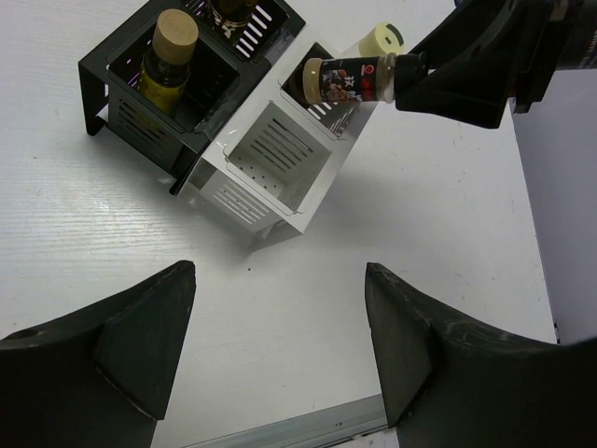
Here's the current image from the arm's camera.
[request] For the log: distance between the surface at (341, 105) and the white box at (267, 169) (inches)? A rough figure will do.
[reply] My estimate is 4 in.
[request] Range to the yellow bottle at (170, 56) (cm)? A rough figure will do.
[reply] It's about 26 cm away.
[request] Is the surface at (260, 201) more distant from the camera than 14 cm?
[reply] yes
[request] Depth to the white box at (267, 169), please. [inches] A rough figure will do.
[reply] I'd say 17 in.
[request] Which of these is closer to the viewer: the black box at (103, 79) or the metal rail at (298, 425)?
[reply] The black box sits closer.
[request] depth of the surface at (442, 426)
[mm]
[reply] Depth: 73 mm.
